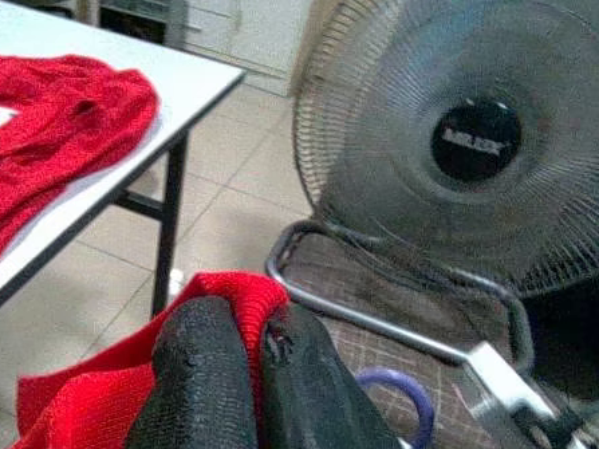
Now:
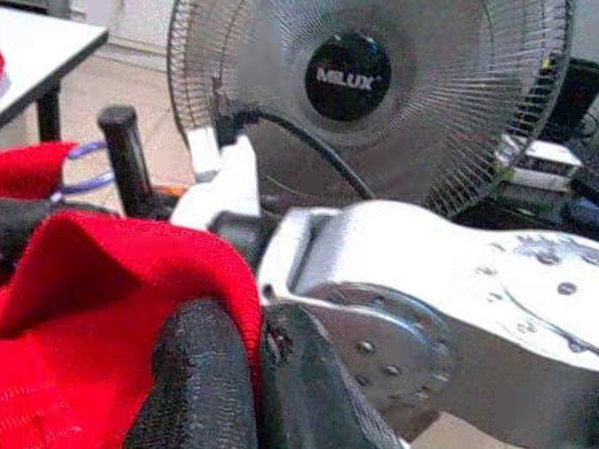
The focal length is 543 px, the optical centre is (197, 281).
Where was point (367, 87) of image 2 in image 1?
[495, 152]
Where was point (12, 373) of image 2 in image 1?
hidden
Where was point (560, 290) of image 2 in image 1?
out of view
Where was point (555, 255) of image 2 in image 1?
out of view
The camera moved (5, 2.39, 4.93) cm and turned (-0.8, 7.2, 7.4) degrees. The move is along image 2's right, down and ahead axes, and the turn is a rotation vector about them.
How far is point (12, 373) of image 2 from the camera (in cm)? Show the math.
Same point in image 1: hidden, so can't triangulate
Depth by eye ≈ 12.0 cm
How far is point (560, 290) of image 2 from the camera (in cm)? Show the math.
Same point in image 1: out of view, so can't triangulate
Depth by eye ≈ 16.2 cm
